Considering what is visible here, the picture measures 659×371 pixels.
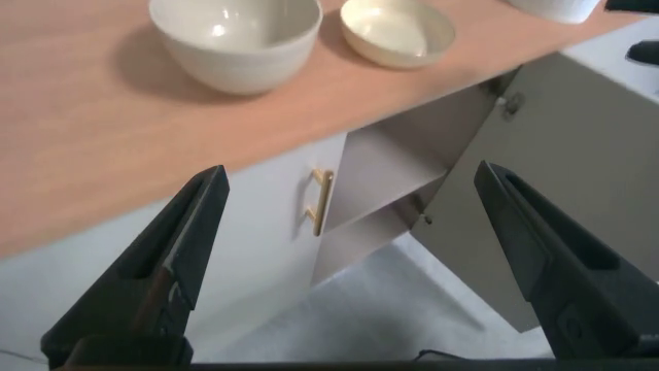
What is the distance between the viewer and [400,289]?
107.4 centimetres

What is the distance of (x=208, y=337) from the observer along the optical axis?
2.230 feet

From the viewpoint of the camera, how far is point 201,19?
0.336m

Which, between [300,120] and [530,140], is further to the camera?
[530,140]

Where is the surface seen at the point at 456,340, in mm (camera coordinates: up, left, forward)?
(-448, -382, 999)

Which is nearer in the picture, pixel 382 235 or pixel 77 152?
pixel 77 152

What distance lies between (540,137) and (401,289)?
2.081ft

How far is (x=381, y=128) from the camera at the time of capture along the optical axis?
861 mm

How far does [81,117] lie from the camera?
28.8 centimetres

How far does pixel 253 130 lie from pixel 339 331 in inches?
31.91

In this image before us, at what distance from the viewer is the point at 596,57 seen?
53.1cm

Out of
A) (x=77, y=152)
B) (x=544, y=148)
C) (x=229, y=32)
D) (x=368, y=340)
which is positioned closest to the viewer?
(x=77, y=152)

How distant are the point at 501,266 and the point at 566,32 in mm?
543

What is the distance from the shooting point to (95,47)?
338 millimetres

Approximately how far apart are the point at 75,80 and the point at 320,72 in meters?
0.237

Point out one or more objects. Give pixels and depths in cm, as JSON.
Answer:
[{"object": "deep cream bowl", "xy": [234, 40], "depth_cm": 36.2}, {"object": "shallow cream dish", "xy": [399, 30], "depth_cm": 44.7}]

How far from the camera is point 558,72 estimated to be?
547mm

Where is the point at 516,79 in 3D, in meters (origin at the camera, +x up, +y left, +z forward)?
(0.199, -0.338, 0.600)
